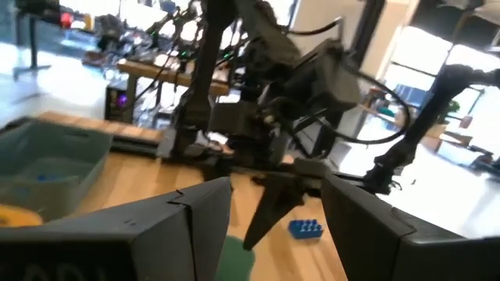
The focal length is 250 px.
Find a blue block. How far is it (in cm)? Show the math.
Position in the image: (305, 229)
Endpoints: (288, 230), (323, 228)
Apparent size = √((323 − 288)² + (230 − 228)²) = 35 px
True size ≈ 6.9 cm
Depth = focal length × true size ÷ apparent size = 250 × 6.9 ÷ 35 = 49.3 cm
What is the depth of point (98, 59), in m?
3.551
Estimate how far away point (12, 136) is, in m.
0.417
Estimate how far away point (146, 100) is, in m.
2.767
